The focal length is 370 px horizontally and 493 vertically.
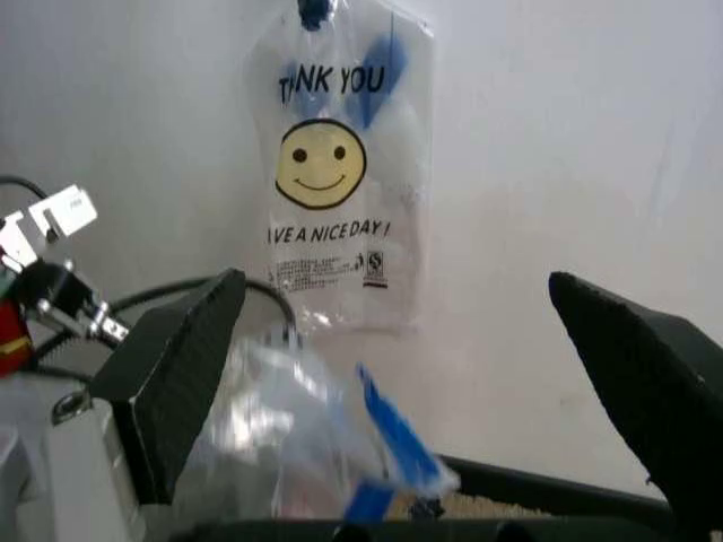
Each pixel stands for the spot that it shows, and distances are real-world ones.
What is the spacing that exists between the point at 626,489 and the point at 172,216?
77.9 cm

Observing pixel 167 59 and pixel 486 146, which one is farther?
pixel 167 59

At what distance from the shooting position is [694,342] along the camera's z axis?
81mm

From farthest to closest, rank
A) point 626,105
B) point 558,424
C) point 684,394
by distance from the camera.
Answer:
1. point 558,424
2. point 626,105
3. point 684,394

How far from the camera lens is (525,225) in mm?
466

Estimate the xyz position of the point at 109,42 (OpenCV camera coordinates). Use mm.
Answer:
(-391, -273, 569)

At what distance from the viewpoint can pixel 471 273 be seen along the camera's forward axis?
0.503m

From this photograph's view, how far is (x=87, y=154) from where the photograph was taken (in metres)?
0.642

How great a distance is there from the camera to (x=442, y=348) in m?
0.545

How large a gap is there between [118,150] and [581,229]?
716 mm

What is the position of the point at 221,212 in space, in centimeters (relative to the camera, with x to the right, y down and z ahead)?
(-21.9, -7.4, 59.2)

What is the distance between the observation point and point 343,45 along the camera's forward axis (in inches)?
17.61

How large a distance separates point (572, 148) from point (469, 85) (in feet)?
0.436

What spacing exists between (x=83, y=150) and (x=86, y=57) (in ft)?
0.406

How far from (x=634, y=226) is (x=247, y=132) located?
51.7 cm

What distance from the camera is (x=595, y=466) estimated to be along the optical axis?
1.735 feet

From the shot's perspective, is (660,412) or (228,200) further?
(228,200)

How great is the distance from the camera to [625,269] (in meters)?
0.446

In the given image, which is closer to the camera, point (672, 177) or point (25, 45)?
point (672, 177)

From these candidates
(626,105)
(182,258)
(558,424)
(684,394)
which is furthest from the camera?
(182,258)

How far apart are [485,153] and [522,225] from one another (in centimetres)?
8.5

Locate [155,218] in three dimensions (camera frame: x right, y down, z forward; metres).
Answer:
(-0.352, -0.072, 0.635)

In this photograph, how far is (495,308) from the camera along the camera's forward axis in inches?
19.94
